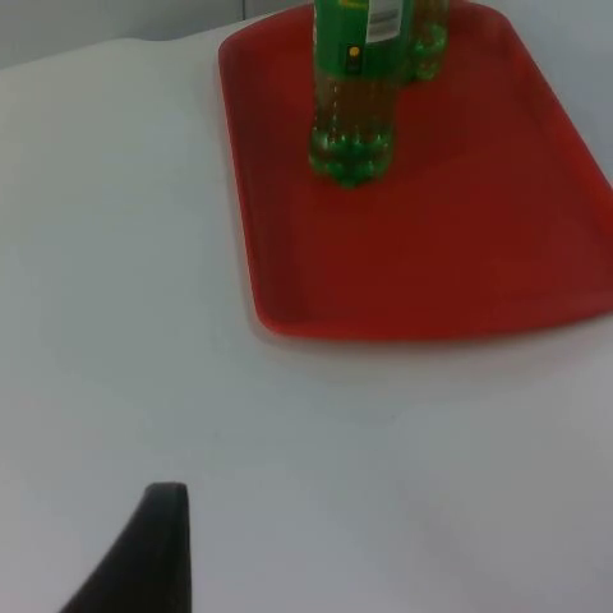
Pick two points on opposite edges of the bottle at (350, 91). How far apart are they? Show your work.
True size ~ 5.4 cm
Edge pixels: (315, 91), (395, 93)
Size in pixels = sqrt((395 - 315)**2 + (93 - 91)**2) = 80 px
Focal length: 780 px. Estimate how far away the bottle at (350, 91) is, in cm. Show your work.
Distance = focal length * true size / size in pixels = 780 * 5.4 / 80 = 52.6 cm
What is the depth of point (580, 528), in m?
0.407
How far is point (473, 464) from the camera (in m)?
0.434
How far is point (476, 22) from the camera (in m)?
0.693
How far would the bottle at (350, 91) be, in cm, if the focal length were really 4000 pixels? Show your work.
Distance = focal length * true size / size in pixels = 4000 * 5.4 / 80 = 270.0 cm
